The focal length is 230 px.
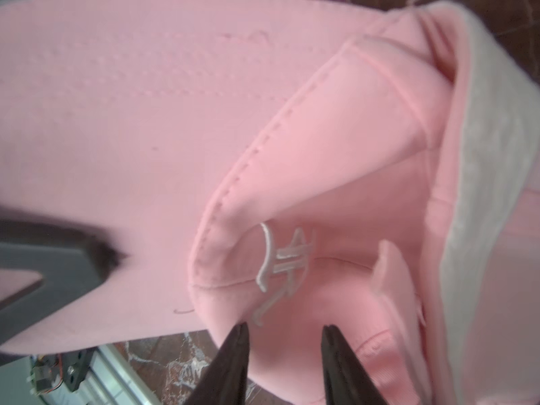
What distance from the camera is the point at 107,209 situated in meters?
0.072

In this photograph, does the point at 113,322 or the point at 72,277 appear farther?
the point at 113,322

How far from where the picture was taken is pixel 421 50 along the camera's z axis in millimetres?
63

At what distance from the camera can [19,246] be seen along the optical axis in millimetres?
67

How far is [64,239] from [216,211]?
0.145 ft

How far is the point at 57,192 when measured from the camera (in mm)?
69

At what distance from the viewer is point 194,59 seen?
6.4 cm

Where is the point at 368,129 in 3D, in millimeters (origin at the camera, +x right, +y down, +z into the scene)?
(29, -20, 65)

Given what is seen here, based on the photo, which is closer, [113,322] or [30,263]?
[30,263]

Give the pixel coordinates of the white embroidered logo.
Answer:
(283, 267)

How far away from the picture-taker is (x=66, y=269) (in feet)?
0.237

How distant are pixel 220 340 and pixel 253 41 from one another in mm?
98

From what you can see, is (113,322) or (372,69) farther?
(113,322)

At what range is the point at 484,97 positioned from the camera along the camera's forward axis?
59 millimetres

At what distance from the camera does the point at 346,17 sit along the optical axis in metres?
0.062

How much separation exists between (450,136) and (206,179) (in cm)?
7.3

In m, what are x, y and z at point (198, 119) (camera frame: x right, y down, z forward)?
(-0.020, -0.022, 0.067)

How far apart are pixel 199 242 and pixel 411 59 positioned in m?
0.081
